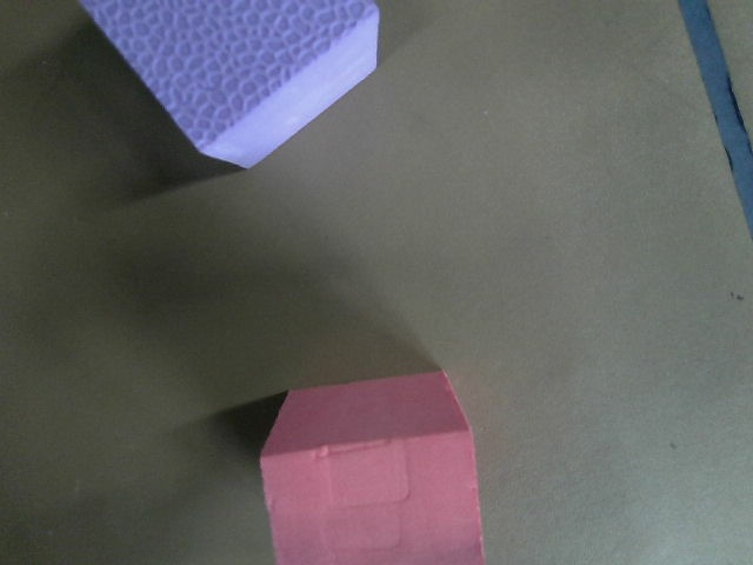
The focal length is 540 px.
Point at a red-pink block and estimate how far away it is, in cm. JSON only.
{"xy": [370, 459], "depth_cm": 15.5}
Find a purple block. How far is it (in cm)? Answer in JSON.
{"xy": [241, 71], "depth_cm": 14.2}
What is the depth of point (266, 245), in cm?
20.7
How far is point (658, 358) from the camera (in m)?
0.215
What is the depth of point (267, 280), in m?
0.209
